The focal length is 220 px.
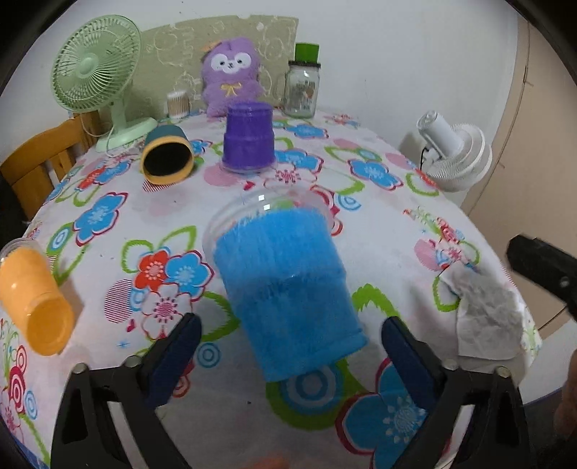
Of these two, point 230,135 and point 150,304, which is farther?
point 230,135

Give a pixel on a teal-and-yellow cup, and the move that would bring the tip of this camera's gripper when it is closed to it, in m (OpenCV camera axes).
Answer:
[167,155], offset (-0.164, -0.162, 0.113)

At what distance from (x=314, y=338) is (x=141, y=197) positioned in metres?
0.243

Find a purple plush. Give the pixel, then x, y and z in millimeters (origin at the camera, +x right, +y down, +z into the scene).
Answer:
(231, 76), at (-129, -384, 361)

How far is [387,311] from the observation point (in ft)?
0.476

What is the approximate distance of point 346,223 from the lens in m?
0.203

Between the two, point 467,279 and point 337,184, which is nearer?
point 467,279

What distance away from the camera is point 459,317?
0.453ft

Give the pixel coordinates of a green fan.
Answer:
(96, 65)

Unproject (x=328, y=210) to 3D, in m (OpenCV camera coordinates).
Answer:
(0.038, -0.040, 0.212)

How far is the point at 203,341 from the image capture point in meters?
0.122

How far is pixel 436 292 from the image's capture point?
158 mm

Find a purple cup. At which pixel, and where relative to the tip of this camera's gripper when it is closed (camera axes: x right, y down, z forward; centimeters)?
(248, 136), offset (-4.5, -16.0, 8.5)

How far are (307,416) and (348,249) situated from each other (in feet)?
0.430

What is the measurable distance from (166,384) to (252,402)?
2.12 inches

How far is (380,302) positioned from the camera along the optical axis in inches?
5.90

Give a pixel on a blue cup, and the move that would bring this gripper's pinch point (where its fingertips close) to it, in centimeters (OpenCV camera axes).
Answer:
[289,289], offset (0.0, -1.9, -4.2)

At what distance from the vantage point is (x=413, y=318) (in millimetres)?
142

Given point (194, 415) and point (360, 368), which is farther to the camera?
point (360, 368)

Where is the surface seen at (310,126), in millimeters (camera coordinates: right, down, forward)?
(41, -251, 396)

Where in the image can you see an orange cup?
[32,296]

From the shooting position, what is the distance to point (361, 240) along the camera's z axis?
0.625 feet

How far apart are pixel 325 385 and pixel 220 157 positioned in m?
0.292
